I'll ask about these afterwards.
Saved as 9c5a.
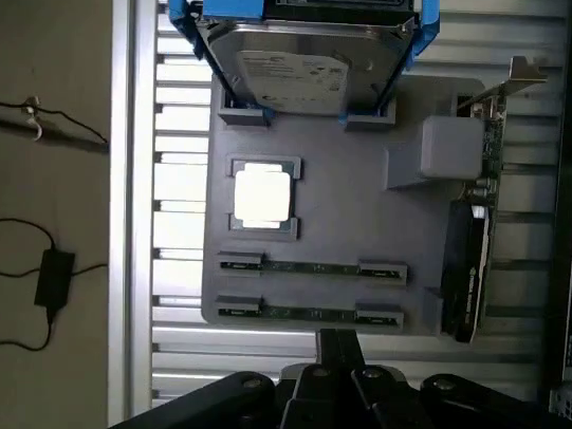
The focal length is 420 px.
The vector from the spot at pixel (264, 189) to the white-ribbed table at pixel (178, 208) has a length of 81 millimetres.
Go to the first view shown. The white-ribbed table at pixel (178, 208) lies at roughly 349 millimetres from the camera.
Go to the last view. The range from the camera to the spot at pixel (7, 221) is 1234 millimetres.
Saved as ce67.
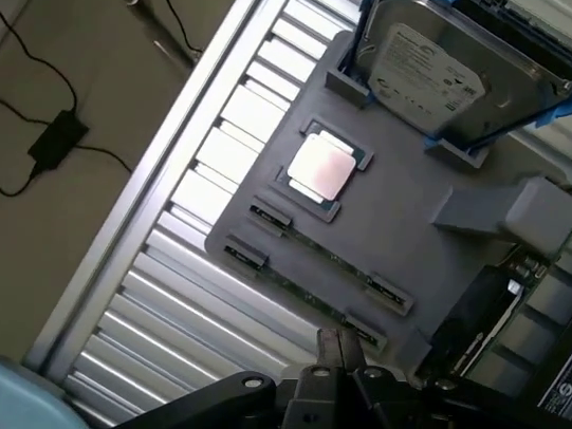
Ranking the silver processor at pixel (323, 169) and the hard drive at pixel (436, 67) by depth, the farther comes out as the silver processor.
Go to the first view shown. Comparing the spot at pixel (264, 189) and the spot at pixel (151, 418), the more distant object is the spot at pixel (264, 189).
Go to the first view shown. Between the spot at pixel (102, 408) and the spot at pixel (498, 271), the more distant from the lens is the spot at pixel (102, 408).
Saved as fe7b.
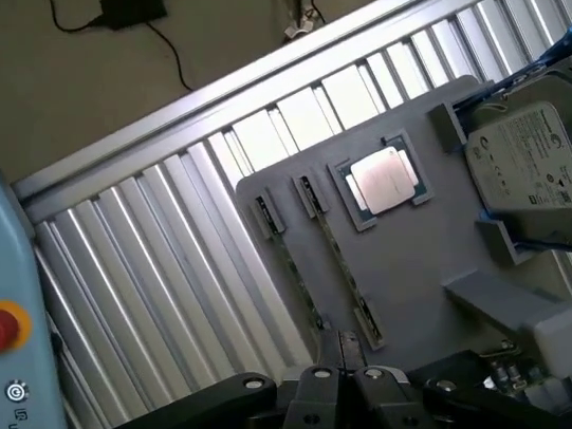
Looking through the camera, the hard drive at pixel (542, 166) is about 224 millimetres away.
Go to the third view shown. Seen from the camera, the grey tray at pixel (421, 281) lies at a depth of 323 millimetres.
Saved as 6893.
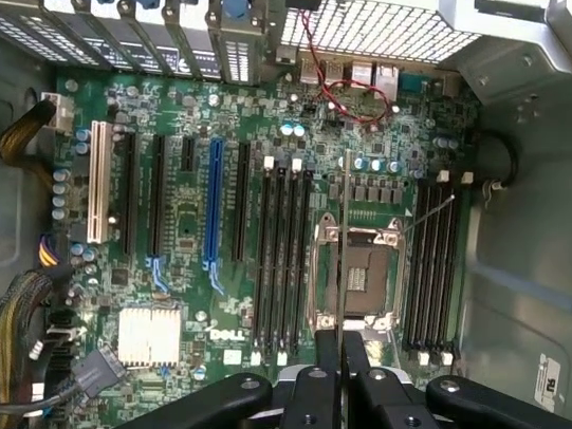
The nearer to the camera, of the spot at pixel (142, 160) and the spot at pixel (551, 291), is the spot at pixel (551, 291).
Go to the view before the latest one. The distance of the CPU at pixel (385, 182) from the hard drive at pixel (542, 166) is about 108 millimetres.
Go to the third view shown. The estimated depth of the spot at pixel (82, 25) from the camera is 1190 millimetres.
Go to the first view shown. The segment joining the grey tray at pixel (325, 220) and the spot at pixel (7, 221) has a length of 1234 millimetres.
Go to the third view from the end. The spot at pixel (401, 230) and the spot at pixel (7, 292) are 1309 millimetres apart.
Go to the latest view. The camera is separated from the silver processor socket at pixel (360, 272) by 335 millimetres.
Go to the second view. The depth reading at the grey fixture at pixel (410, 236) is 323 millimetres.
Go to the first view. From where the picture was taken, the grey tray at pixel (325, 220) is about 330 millimetres away.
